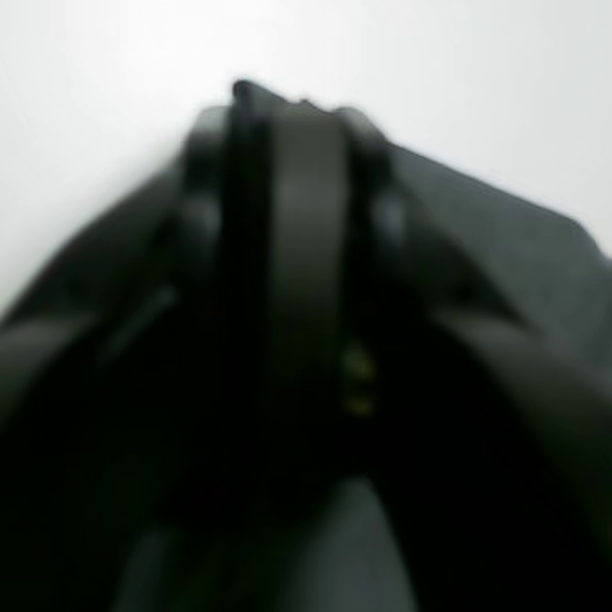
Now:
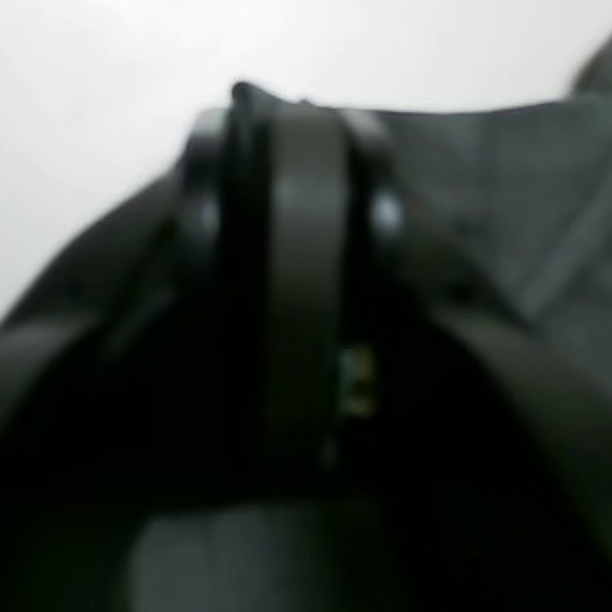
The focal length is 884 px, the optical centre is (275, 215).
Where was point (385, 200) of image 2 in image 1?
on the gripper
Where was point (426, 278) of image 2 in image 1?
on the gripper
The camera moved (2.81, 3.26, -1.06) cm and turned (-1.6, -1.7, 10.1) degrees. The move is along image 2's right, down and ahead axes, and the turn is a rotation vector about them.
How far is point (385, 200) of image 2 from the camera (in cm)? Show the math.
In image 1: it moves with the camera, so can't triangulate
Depth by eye: about 9.8 cm
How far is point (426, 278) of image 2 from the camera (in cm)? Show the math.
In image 1: it moves with the camera, so can't triangulate
Depth by eye: about 9.3 cm
